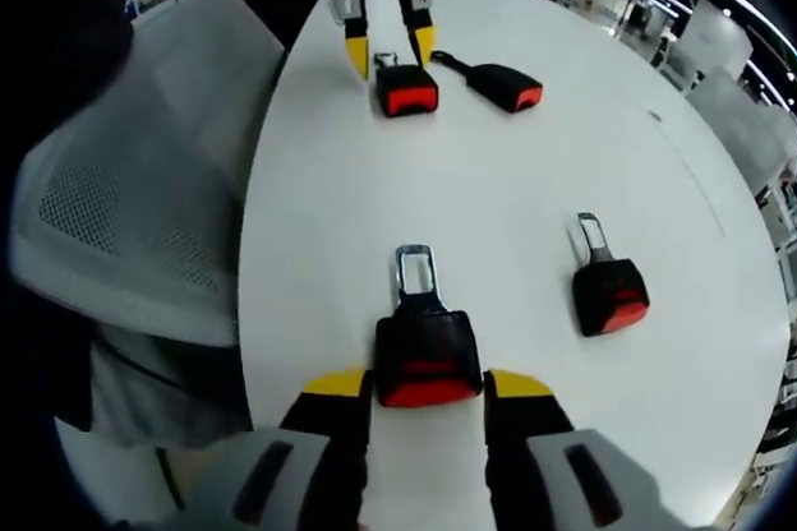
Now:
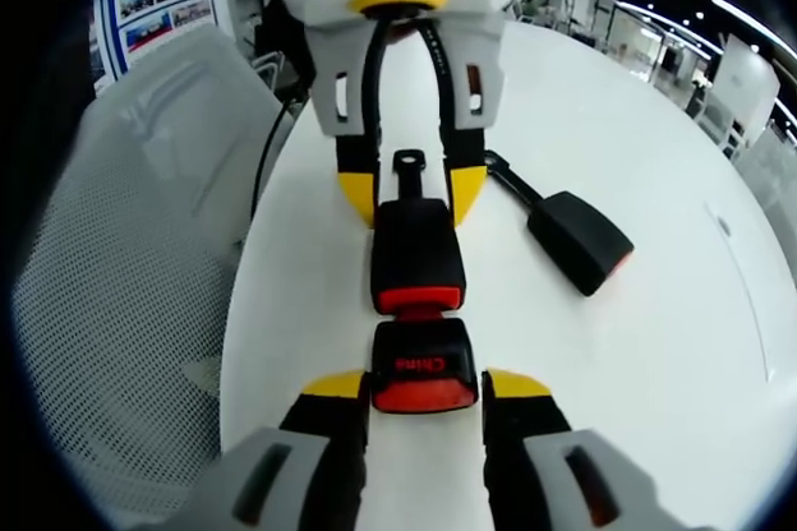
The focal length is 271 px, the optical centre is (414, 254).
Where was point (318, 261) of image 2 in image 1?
[327, 105]
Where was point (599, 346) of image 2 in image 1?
[527, 139]
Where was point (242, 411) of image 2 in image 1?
[269, 192]
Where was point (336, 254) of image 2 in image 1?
[339, 100]
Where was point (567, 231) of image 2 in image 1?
[491, 76]
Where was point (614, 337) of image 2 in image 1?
[540, 137]
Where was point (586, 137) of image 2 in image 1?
[519, 48]
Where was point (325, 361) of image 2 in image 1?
[337, 146]
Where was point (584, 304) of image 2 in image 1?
[511, 118]
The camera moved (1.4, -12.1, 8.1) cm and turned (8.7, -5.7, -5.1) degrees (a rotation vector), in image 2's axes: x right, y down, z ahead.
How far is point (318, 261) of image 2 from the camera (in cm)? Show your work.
Match in image 1: (327, 105)
Lens distortion: too large to triangulate
Depth by eye ~ 17.3 cm
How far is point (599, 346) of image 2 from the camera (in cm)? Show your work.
Match in image 1: (527, 139)
Lens distortion: too large to triangulate
Depth by eye ~ 13.6 cm
